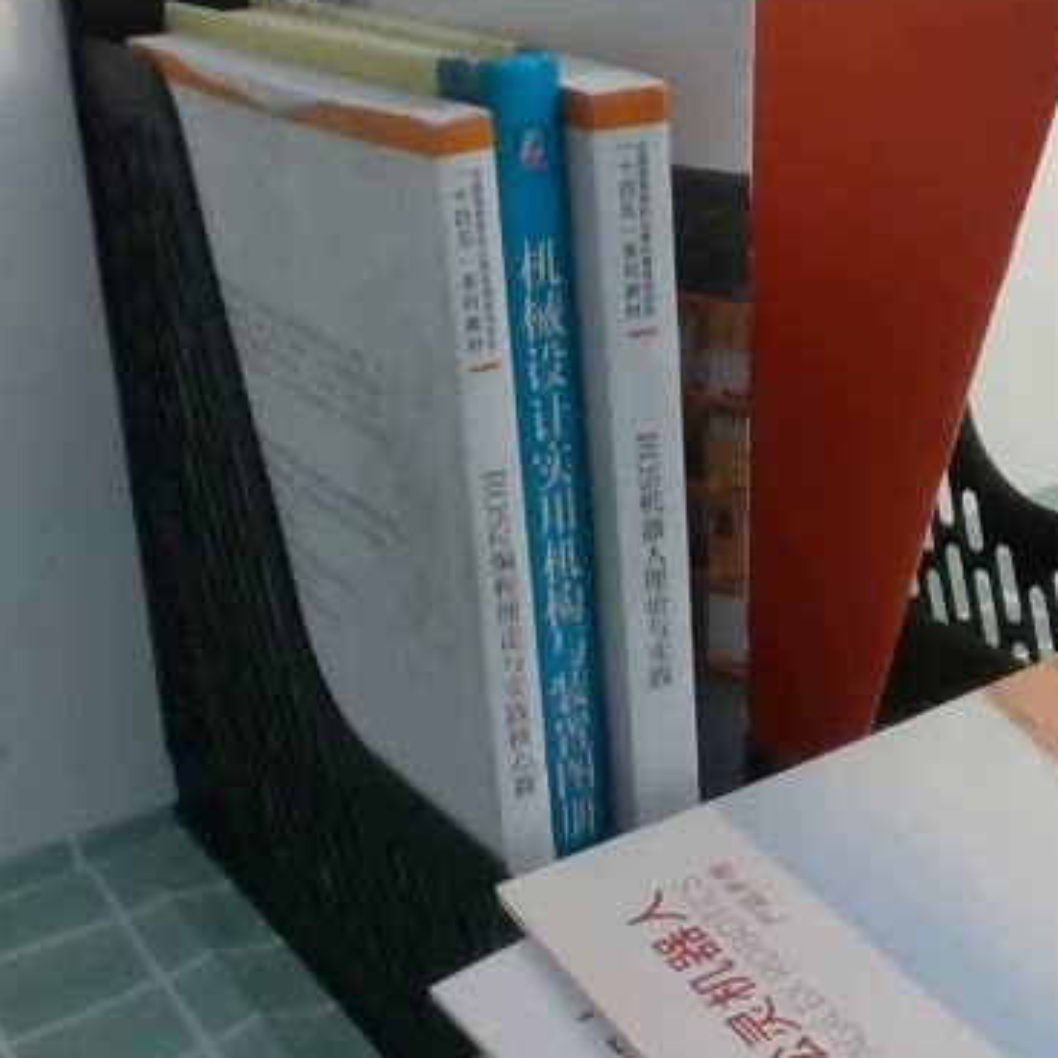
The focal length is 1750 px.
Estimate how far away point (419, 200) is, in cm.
34.7
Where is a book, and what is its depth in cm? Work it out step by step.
Pixel: (367, 304)
Endpoints: (310, 73), (539, 862)
Size in the image = √((539 − 310)² + (862 − 73)²) = 822 px
Physical size ≈ 18.5 cm
Distance = focal length × physical size / size in the image = 1750 × 18.5 / 822 = 39.4 cm
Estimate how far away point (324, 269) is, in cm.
39.6
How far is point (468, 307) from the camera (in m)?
0.352
